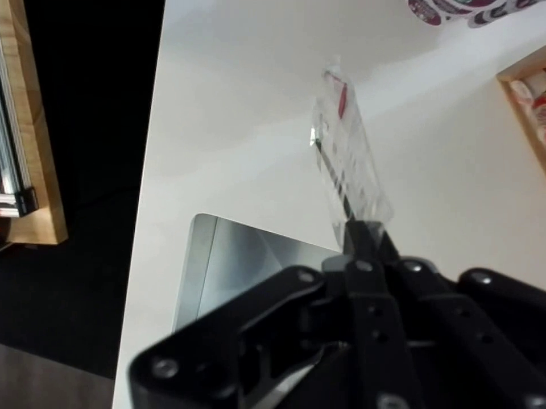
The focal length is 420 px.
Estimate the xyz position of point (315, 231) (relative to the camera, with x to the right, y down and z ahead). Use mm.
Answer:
(60, 38, 583)

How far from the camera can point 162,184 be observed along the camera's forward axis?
0.599m

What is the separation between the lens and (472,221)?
540 mm

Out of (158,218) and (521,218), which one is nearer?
(521,218)

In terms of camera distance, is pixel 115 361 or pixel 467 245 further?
pixel 115 361

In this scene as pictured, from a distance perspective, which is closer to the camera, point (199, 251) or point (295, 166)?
point (295, 166)

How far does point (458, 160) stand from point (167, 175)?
0.389m

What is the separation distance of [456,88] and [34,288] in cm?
181.3

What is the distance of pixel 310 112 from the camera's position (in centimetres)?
53.2

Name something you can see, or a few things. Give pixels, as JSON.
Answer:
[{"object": "dark strip", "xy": [337, 184]}]

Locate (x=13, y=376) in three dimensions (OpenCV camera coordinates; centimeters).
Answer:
(-121.4, 80.9, 199.7)

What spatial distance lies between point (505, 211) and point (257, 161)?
330mm

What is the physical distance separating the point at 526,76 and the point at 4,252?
2.619ft

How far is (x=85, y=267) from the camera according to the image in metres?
1.672

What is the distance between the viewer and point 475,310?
97mm

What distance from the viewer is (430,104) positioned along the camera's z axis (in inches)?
19.87

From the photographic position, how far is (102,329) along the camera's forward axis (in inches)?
69.32

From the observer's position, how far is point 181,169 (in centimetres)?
58.6
